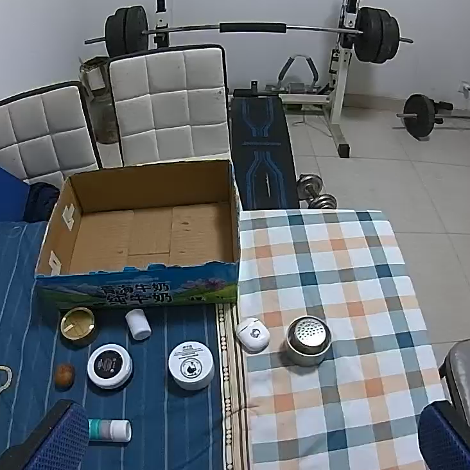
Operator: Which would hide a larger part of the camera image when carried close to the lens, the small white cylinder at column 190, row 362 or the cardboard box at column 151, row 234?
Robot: the cardboard box
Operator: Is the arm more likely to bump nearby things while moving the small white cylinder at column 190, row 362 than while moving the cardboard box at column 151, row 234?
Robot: no
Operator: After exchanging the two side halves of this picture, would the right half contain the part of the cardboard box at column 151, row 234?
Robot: yes
